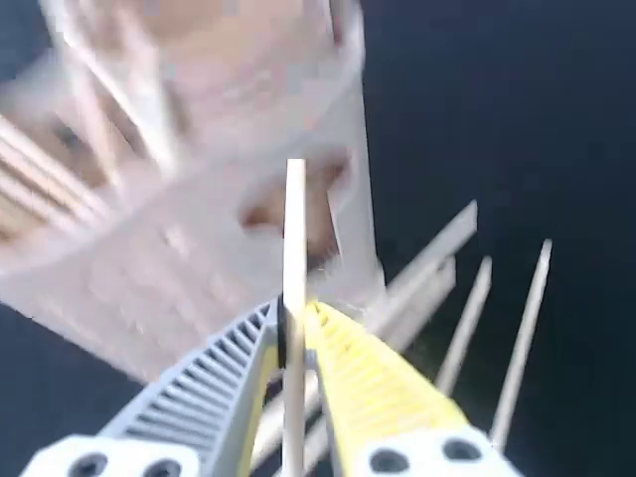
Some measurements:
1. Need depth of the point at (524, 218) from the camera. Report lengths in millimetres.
298
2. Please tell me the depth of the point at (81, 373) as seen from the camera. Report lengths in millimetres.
289
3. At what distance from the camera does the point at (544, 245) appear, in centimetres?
28.4
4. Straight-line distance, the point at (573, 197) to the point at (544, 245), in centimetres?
4.5
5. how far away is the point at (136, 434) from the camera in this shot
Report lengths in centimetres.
8.0
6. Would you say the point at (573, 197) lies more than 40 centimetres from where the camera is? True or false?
False
